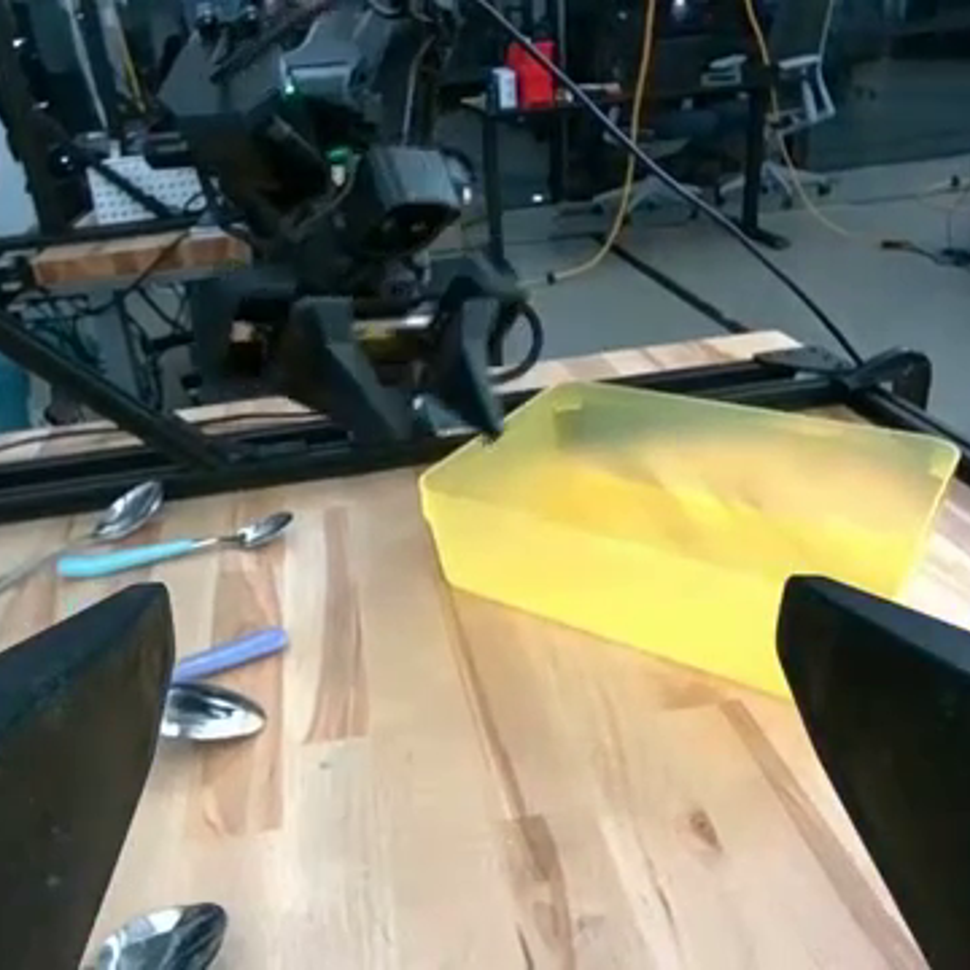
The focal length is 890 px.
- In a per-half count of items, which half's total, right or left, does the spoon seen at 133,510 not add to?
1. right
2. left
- 1
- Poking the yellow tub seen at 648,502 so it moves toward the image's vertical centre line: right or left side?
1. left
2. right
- 2
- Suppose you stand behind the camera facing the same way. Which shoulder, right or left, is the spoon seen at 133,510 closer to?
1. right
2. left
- 2
